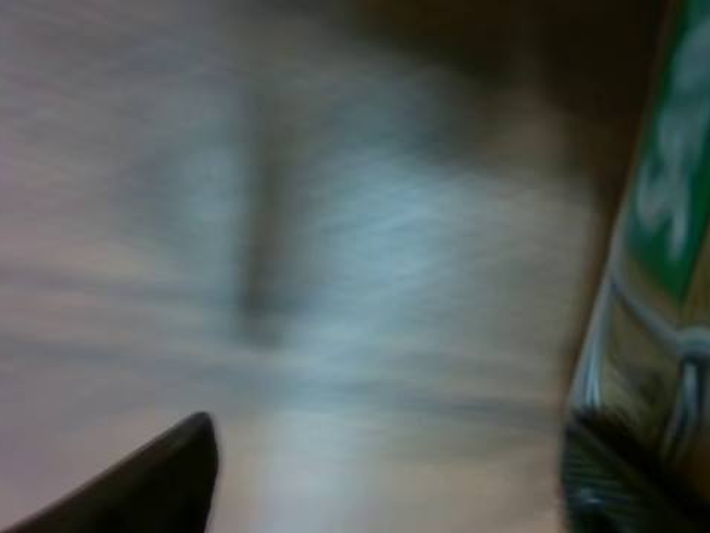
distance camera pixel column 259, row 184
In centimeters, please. 8.0
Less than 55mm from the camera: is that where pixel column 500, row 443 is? No.
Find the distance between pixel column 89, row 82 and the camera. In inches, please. 2.9
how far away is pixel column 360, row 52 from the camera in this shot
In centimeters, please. 6.4
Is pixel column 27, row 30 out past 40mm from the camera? Yes.
